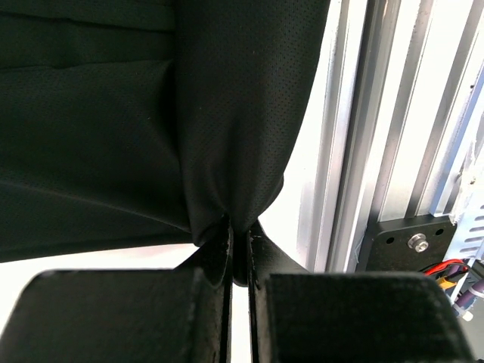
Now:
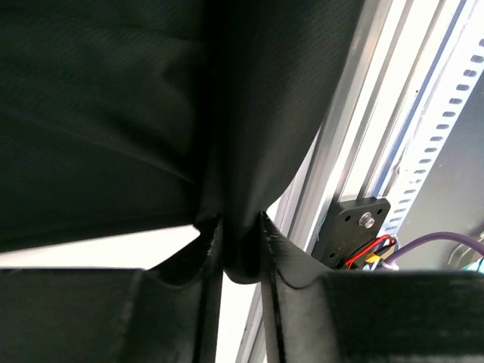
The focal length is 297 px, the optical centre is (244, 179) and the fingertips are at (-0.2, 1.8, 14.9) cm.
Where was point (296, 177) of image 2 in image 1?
[325, 195]
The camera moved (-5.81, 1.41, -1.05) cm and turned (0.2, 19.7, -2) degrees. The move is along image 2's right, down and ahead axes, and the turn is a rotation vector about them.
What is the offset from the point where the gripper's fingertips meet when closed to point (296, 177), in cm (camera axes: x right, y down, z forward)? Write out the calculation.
In image 1: (325, 195)
Lens distortion: small
With the camera's turn undone = (325, 195) rotated by (-0.2, -19.7, 2) degrees = (220, 196)
Disparity in x = 220 - 296 = -76 px
Pixels from centre = 220 - 244 = -24 px
Depth = (focal length * move right - pixels from centre * move ahead) / disparity = (297 * (-5.81) - (-24) * (-1.05)) / (-76) = (-1725.57 - 25.2) / (-76) = -1750.77 / (-76) = 23.0 cm
Right of the camera = (x - centre x) * depth / focal length = (296 - 244) * 23.0 / 297 = 4.0 cm
Down from the camera = (y - centre y) * depth / focal length = (177 - 179) * 23.0 / 297 = -0.2 cm
Offset = (right, down, depth) - fingertips = (4.0, -0.2, 23.0) - (-0.2, 1.8, 14.9) = (4.2, -2.0, 8.1) cm
Between the fingers? no
